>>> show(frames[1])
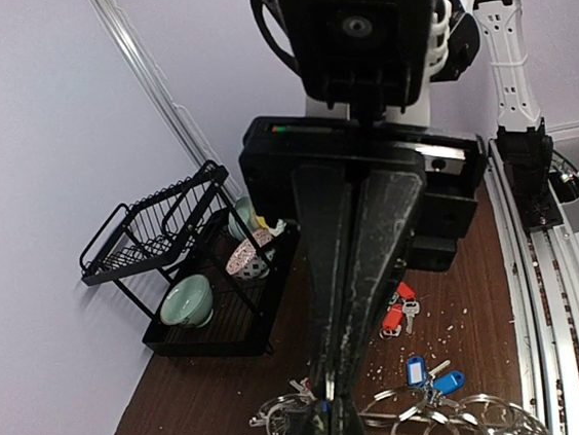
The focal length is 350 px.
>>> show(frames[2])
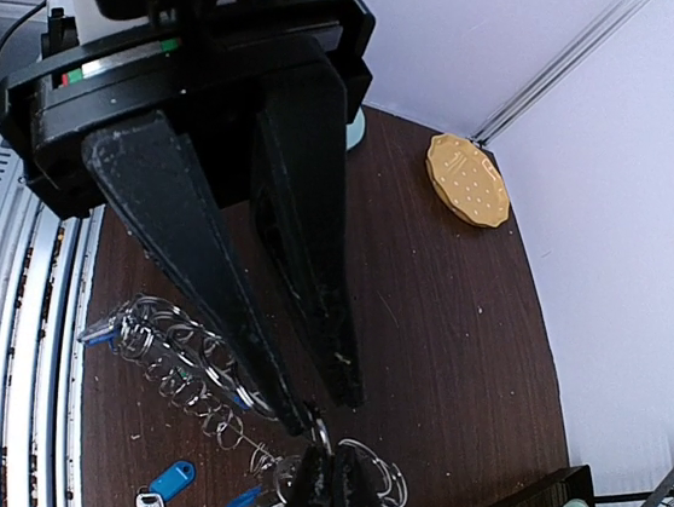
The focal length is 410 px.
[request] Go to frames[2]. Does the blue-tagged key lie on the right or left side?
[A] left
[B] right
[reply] [A] left
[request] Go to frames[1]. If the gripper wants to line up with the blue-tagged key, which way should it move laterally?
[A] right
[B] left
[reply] [A] right
